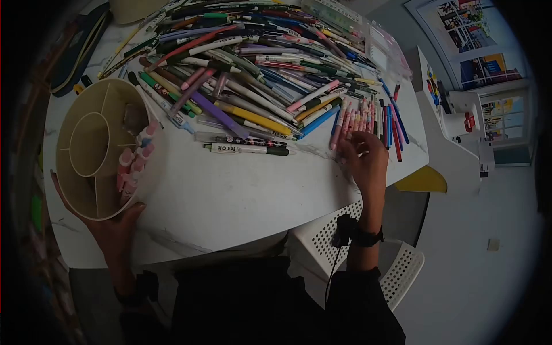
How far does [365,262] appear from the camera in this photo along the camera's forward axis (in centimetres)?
29.5

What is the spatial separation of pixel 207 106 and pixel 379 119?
39.4 centimetres

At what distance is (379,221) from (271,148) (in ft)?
0.767

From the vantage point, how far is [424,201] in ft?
6.105

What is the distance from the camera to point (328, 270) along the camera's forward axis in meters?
0.692

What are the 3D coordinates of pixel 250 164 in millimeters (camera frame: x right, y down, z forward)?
(-44, -12, 263)

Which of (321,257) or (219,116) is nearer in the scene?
(219,116)

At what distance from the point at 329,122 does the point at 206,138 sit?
0.225m

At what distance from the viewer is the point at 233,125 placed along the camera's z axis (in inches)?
9.15

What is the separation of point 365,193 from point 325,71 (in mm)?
251

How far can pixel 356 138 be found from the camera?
32.7 cm

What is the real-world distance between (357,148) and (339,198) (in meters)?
0.109

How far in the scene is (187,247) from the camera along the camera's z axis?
0.221 metres

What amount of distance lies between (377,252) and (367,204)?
0.412 feet

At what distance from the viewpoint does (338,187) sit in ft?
1.083

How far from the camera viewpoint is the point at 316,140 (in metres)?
0.312

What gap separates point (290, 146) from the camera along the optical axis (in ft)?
0.955

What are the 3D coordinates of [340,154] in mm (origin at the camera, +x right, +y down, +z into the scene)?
(117, -33, 330)

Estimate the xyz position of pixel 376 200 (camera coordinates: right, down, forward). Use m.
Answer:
(0.165, 0.048, 0.268)
